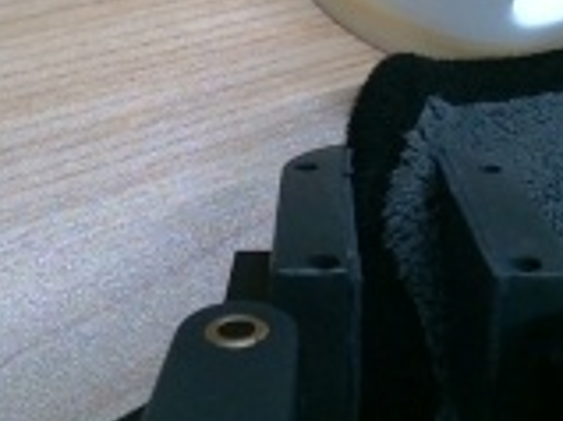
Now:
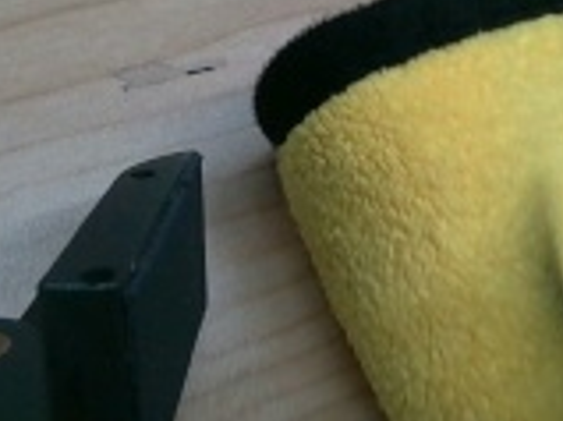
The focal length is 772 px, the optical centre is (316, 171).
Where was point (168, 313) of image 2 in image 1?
on the gripper
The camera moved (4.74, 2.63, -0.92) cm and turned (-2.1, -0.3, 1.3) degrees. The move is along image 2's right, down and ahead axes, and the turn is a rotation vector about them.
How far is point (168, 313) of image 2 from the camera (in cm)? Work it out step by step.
Match in image 1: it moves with the camera, so can't triangulate
Estimated depth ~ 8.0 cm
